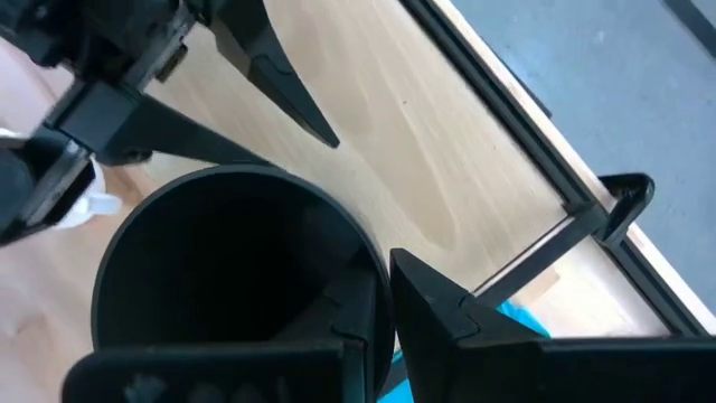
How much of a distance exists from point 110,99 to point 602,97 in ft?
4.783

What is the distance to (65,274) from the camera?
14.76 inches

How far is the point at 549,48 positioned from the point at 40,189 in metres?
1.435

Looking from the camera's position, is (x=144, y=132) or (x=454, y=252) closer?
(x=144, y=132)

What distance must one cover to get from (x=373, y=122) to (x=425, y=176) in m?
0.048

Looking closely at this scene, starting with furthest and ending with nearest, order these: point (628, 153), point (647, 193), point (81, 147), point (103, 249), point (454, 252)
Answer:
point (628, 153) > point (103, 249) > point (647, 193) > point (454, 252) > point (81, 147)

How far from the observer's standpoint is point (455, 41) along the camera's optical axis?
0.355m

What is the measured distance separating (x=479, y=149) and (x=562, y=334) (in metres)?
0.255

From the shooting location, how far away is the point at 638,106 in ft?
3.999

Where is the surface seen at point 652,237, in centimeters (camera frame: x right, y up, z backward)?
(97.5, -12.2, -119.1)

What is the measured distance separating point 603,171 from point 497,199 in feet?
3.999

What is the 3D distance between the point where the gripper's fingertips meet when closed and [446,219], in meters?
0.131

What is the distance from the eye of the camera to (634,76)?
48.22 inches

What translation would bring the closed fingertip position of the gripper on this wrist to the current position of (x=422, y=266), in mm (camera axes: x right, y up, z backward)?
(6, 2, 17)

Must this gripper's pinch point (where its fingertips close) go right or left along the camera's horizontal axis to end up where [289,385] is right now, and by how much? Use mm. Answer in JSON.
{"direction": "left", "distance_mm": 17}

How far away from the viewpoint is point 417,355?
0.082m

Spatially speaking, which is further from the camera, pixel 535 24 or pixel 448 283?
pixel 535 24

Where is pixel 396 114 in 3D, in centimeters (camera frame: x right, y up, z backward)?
(2.5, 5.6, -23.5)

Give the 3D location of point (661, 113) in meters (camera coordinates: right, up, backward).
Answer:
(1.027, 0.295, -1.218)

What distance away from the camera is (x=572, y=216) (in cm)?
22.9

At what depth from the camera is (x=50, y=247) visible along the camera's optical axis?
0.376 m

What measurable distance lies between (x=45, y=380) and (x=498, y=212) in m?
0.466

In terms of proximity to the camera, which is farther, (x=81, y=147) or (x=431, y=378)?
(x=81, y=147)

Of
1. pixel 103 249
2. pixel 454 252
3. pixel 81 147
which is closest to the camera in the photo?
pixel 81 147

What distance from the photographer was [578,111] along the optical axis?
1.216m

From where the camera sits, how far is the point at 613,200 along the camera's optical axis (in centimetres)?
36.7

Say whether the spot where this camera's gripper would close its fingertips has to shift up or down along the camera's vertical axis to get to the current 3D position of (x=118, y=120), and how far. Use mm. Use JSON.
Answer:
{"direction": "up", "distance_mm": 47}
